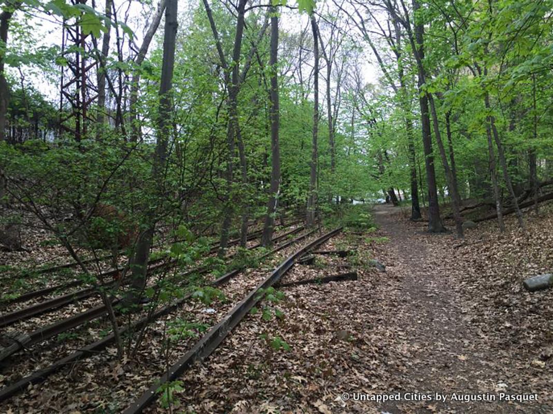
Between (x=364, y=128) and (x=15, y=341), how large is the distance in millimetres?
29051

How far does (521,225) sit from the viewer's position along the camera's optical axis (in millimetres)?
11266

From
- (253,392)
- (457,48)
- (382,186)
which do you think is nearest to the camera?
(253,392)

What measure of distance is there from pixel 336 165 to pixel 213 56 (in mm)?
10844

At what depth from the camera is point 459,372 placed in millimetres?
4676

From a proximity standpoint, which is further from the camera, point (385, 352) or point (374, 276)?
point (374, 276)

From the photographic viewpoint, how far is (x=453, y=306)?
23.4ft

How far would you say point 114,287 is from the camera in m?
4.29

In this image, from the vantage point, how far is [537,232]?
10656 millimetres

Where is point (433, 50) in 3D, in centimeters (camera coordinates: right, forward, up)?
(616, 1348, 615)

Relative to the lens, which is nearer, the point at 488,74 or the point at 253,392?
the point at 253,392

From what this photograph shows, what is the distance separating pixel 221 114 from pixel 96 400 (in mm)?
3717

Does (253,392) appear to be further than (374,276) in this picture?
No

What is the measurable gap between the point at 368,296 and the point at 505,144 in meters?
11.5

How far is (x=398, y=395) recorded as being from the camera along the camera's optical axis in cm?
419

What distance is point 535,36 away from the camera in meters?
5.44

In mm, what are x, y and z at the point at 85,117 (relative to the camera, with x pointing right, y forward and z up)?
(-4516, 8117, 2123)

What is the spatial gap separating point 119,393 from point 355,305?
16.0 feet

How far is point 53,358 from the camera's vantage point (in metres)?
4.55

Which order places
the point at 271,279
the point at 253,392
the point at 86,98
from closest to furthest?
1. the point at 253,392
2. the point at 271,279
3. the point at 86,98

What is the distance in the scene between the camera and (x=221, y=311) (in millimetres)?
6402

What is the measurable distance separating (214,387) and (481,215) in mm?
18159

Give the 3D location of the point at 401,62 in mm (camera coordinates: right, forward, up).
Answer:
(5865, 16141, 6777)
